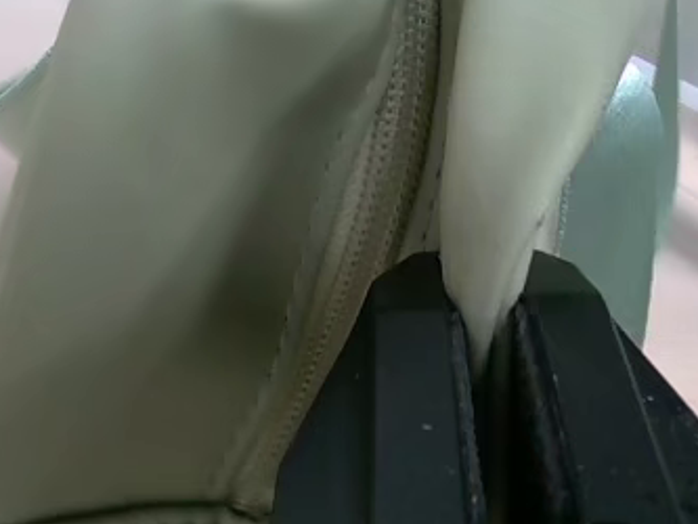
Kindly provide the distance between the spot at (175, 149) and the zipper teeth at (388, 139). Report lengths in inches.
0.9 in
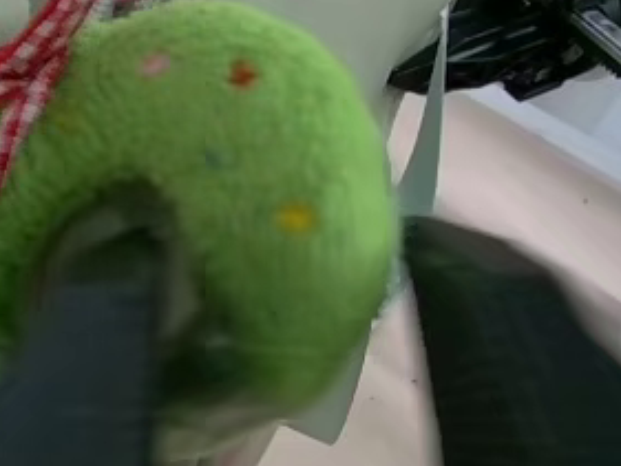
Kindly provide the distance between the green plush keychain at (160, 195) and the red checked ribbon at (16, 89). Report lengths in inches.
0.9 in
